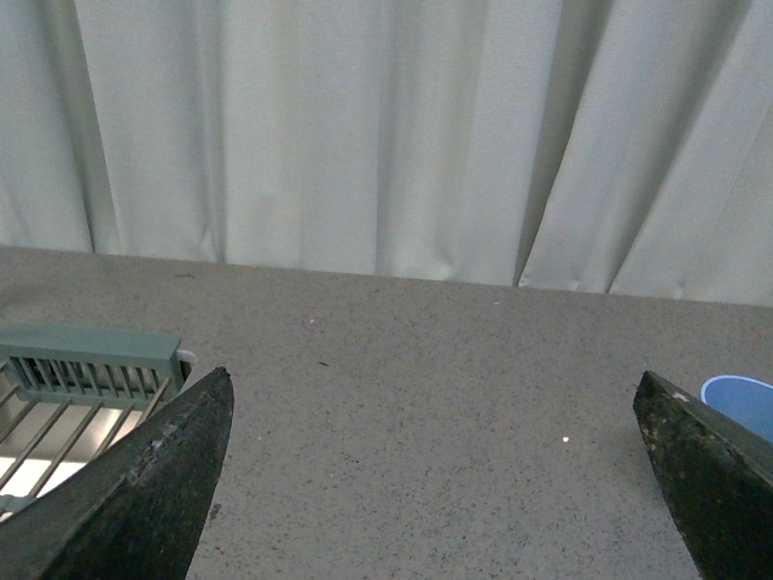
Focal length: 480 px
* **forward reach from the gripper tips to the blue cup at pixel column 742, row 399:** 0.217 meters
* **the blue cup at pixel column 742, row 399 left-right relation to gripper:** right
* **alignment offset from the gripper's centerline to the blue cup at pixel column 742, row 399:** right: 0.281 meters / down: 0.201 meters
